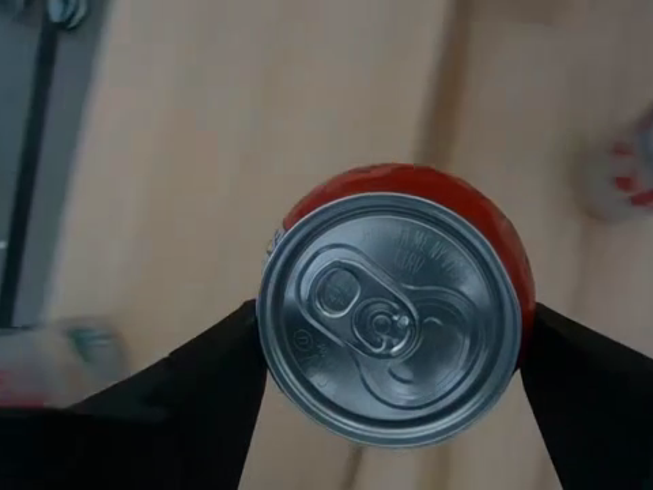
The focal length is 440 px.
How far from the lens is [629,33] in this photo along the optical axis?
0.32 meters

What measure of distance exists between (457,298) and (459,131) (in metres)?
0.30

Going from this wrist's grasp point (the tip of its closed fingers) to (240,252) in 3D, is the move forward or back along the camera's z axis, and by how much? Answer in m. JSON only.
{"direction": "forward", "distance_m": 0.131}

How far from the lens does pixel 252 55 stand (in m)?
0.24

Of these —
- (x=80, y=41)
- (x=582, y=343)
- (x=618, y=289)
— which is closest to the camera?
(x=582, y=343)

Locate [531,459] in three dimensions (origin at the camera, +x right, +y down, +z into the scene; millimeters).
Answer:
(160, 167, 332)

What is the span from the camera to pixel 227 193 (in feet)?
0.79

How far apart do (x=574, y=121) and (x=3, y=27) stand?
1709 mm

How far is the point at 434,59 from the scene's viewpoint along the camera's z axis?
0.713ft

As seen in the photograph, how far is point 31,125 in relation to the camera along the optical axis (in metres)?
1.38

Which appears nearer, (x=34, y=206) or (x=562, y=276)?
(x=562, y=276)

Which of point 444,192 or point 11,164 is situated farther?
point 11,164

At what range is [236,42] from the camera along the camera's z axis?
24.3 cm

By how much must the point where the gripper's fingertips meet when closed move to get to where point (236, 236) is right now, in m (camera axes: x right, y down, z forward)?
(-0.065, -0.025, 0.132)

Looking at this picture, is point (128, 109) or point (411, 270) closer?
point (411, 270)

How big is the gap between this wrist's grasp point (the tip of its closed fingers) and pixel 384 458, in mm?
297

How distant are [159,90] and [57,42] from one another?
1.42 meters

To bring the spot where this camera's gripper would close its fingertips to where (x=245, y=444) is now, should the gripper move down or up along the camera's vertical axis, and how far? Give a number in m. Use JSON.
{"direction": "down", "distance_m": 0.020}

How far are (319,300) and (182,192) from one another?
0.591 ft

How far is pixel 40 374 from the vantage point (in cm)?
20.4

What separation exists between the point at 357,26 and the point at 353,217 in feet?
0.58

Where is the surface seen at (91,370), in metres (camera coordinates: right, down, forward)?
(-0.120, 0.065, 0.231)

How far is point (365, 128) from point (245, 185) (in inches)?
2.78

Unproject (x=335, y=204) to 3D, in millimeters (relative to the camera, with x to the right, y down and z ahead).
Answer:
(2, -8, 88)

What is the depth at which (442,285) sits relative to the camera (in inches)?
3.39

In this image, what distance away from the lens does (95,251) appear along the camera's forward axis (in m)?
0.26

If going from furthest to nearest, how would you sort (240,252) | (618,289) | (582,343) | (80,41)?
(80,41) → (618,289) → (240,252) → (582,343)
